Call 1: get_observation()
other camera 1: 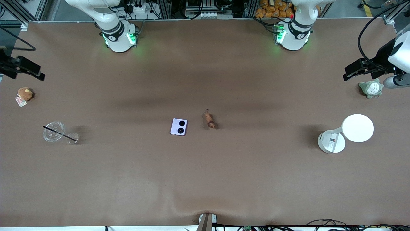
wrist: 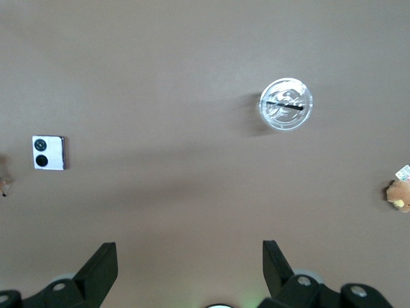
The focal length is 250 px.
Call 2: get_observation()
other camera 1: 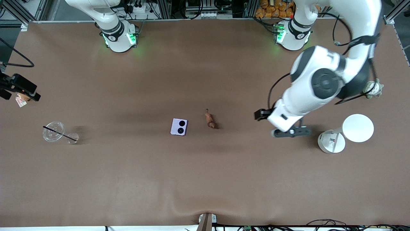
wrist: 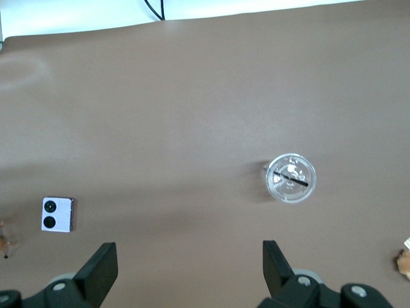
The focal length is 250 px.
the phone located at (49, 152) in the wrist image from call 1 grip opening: 8.1 centimeters
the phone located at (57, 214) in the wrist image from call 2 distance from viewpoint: 62.6 centimeters
